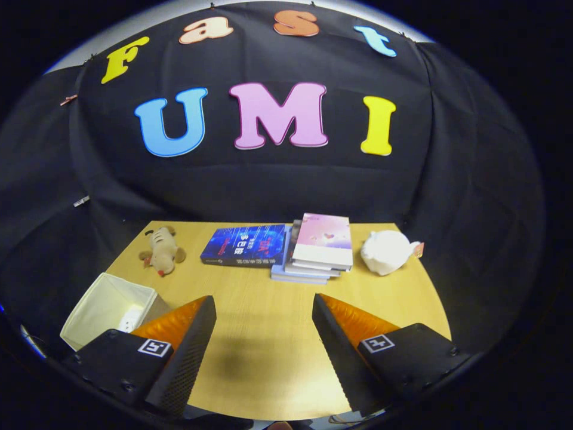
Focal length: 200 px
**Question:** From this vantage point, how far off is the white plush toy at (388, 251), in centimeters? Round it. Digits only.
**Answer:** 48

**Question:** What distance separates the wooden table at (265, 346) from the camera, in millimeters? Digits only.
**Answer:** 334

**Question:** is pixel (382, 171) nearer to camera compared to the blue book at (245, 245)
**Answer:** no

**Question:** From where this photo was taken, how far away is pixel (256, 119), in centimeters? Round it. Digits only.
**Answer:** 66

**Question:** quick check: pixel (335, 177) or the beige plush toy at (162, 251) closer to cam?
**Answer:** beige plush toy at (162, 251)

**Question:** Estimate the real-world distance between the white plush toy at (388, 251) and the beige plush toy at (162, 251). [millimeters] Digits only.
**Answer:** 705

